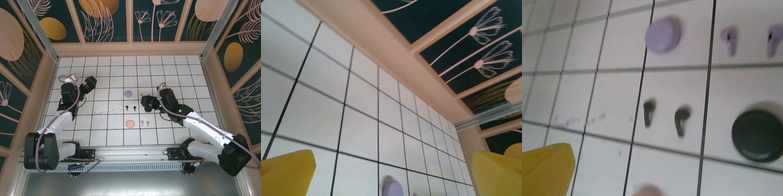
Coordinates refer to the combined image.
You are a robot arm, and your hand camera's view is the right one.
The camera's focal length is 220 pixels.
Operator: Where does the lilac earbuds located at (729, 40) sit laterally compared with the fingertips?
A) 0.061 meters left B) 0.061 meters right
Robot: B)
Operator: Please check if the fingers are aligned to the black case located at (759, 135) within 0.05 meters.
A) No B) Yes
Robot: A)
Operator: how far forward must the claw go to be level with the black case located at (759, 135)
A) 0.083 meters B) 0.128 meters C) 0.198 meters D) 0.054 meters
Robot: A)
